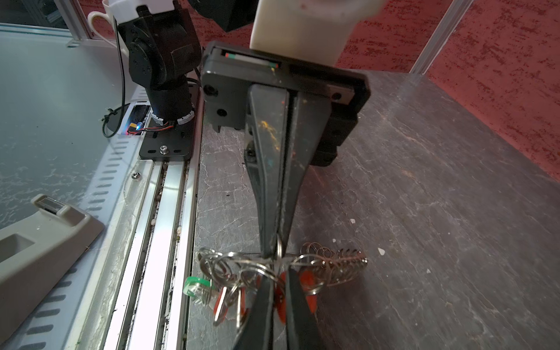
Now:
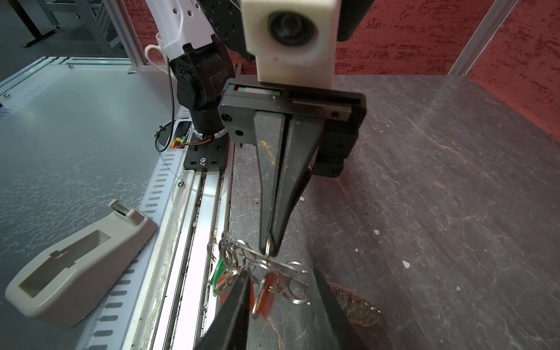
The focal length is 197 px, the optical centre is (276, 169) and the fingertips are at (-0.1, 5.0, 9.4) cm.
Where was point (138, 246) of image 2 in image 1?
[77, 252]
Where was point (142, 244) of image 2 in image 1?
[82, 249]
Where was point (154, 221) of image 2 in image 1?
[99, 220]
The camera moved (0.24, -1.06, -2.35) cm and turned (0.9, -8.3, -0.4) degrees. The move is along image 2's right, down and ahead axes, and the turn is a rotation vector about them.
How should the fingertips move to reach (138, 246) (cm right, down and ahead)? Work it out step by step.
Match in image 1: (77, 252)
Lens distortion: small
With the camera's turn undone = (77, 252) rotated by (-0.9, 8.3, 0.4) degrees = (126, 244)
Parallax in x = 126 − 138 = -12 px
Pixels from centre = 126 − 276 = -150 px
Depth = (focal length × move right − pixels from centre × move ahead) ÷ parallax = (197 × 0.24 − (-150) × (-2.35)) ÷ (-12) = (47.28 − 352.5) ÷ (-12) = -305.22 ÷ (-12) = 25.4 cm
Right of the camera ≈ -17.8 cm
Down from the camera ≈ 9.3 cm
From the fingertips = (right, down, depth) − fingertips = (-17.8, 9.3, 25.4) − (-0.1, 5.0, 9.4) = (-17.7, 4.3, 16.0) cm
Would the fingertips close on that exact spot? no
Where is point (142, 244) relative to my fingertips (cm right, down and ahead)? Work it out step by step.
Match in image 1: (82, 249)
Lens distortion: small
With the camera's turn undone = (82, 249) rotated by (-0.9, 8.3, 0.4) degrees = (130, 242)
Parallax in x = 130 − 142 = -12 px
Pixels from centre = 130 − 276 = -146 px
Depth = (focal length × move right − pixels from centre × move ahead) ÷ parallax = (197 × 0.24 − (-146) × (-2.35)) ÷ (-12) = (47.28 − 343.1) ÷ (-12) = -295.82 ÷ (-12) = 24.7 cm
Right of the camera ≈ -16.8 cm
Down from the camera ≈ 8.8 cm
From the fingertips = (right, down, depth) − fingertips = (-16.8, 8.8, 24.7) − (-0.1, 5.0, 9.4) = (-16.7, 3.8, 15.3) cm
Would the fingertips close on that exact spot? no
